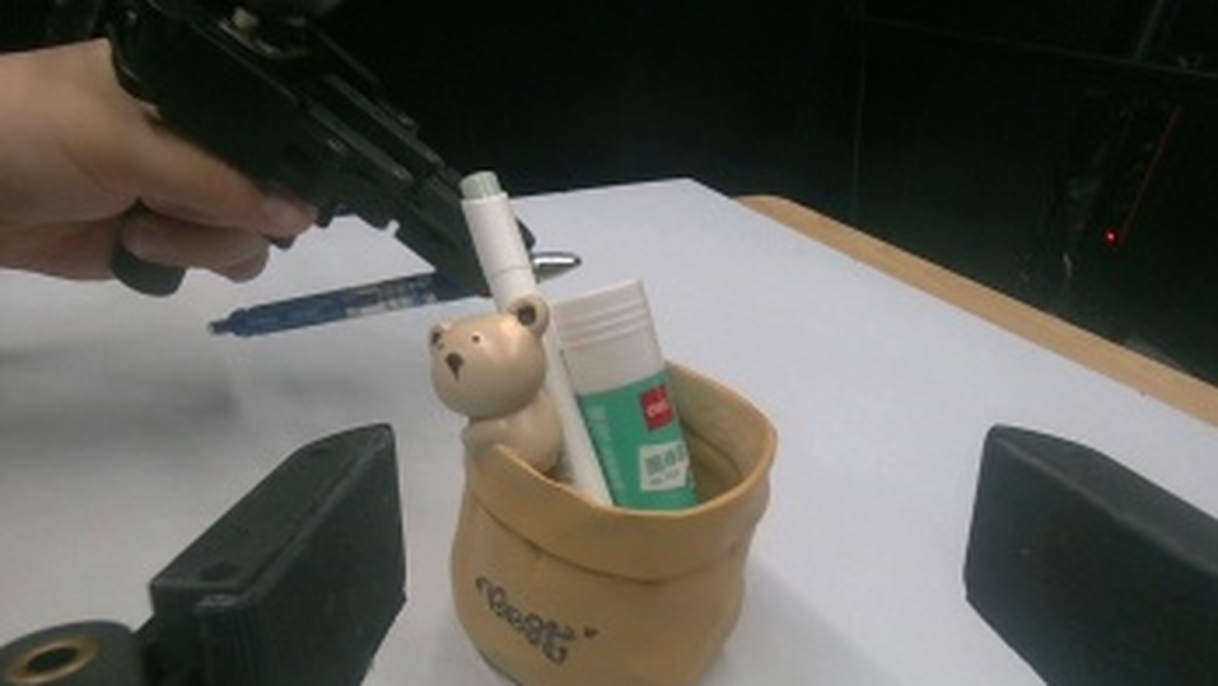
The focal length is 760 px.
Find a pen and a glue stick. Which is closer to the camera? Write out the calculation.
Pen: at (365, 302), depth: about 27.8 cm
Glue stick: at (624, 411), depth: about 19.6 cm
Comparison: 19.6 < 27.8
Answer: glue stick
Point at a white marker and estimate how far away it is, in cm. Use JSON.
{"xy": [495, 246], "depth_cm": 20.0}
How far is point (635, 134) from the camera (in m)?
1.314
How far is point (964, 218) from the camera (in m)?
1.484
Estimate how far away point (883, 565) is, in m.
0.266
